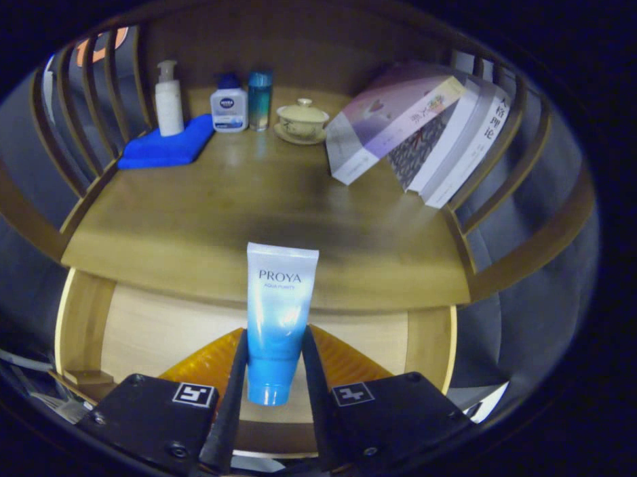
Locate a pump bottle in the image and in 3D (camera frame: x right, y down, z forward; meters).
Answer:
(169, 98), at (-0.225, -0.272, 0.216)

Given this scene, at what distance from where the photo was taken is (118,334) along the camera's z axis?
0.593 ft

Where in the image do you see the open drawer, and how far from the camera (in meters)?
(144, 332), 0.202 meters

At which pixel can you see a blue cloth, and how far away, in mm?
(166, 147), 234 mm

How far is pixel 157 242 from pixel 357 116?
32.4 centimetres

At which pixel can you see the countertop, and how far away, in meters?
[246,219], 0.223 meters

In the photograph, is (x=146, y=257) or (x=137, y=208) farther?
(x=137, y=208)

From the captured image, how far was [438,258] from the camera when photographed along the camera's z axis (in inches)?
9.98

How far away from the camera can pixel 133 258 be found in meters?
0.163

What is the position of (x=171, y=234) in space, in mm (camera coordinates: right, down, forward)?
(-152, -6, 191)

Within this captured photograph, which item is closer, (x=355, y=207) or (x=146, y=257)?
(x=146, y=257)

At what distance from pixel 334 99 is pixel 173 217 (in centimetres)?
33.9

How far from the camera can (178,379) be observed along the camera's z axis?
0.059m

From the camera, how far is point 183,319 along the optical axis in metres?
0.235

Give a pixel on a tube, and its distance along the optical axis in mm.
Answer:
[279, 322], 122 mm

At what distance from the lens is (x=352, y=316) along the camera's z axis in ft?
0.981

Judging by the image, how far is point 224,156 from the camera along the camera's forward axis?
28.2cm

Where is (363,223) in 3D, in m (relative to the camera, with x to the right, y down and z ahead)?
(0.054, -0.020, 0.256)

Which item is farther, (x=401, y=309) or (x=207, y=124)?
(x=207, y=124)

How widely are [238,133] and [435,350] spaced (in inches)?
19.66

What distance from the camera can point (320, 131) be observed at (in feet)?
1.053

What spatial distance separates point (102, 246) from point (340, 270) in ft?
0.895
